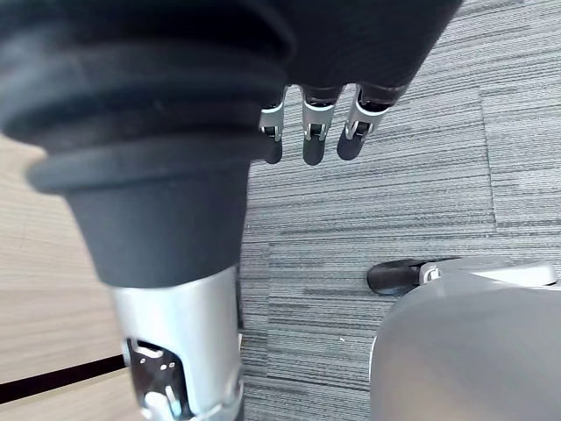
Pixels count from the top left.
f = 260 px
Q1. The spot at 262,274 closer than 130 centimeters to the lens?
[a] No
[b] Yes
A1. b

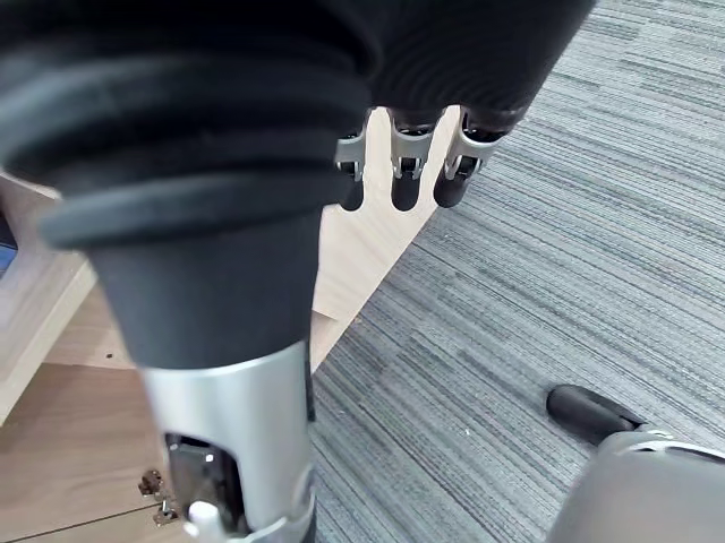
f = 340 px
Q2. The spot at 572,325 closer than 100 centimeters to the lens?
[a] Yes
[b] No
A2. a

